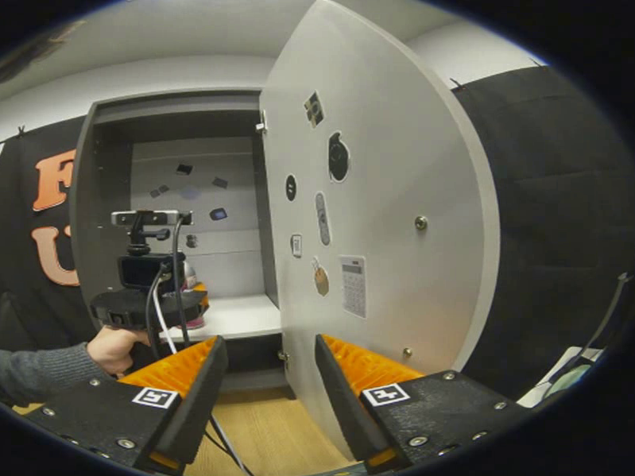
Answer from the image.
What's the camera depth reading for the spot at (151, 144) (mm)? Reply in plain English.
The estimated depth of the spot at (151, 144) from the camera is 582 mm.

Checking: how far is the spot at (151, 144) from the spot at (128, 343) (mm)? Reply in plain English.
The Euclidean distance from the spot at (151, 144) to the spot at (128, 343) measures 716 mm.

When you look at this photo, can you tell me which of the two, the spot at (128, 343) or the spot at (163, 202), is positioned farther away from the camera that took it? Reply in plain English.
When the spot at (128, 343) and the spot at (163, 202) are compared by camera distance, the farther is the spot at (163, 202).

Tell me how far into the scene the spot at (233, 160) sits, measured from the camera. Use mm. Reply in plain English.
The estimated depth of the spot at (233, 160) from the camera is 713 mm.

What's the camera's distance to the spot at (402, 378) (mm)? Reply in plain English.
The spot at (402, 378) appears at a camera distance of 88 mm.

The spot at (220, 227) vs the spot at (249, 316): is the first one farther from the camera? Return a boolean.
True

